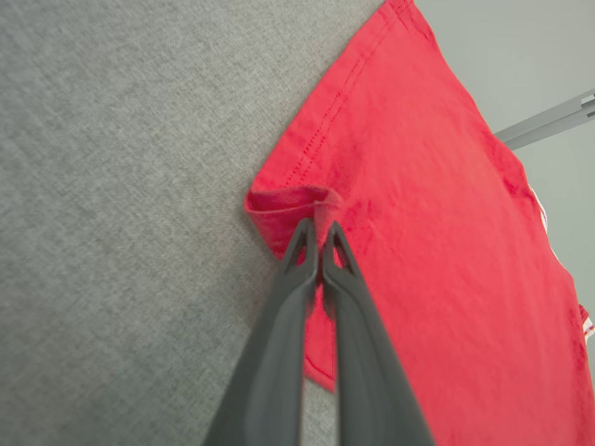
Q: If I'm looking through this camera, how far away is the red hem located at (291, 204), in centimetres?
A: Roughly 11.4 centimetres.
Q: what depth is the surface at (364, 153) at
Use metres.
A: Roughly 0.153 metres.
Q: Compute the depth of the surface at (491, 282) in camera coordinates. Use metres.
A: Roughly 0.205 metres.
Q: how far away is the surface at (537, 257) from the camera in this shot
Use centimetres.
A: Roughly 28.9 centimetres.
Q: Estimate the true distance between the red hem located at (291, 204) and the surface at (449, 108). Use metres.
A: Roughly 0.208 metres.
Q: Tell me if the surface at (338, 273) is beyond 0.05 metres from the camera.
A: Yep.
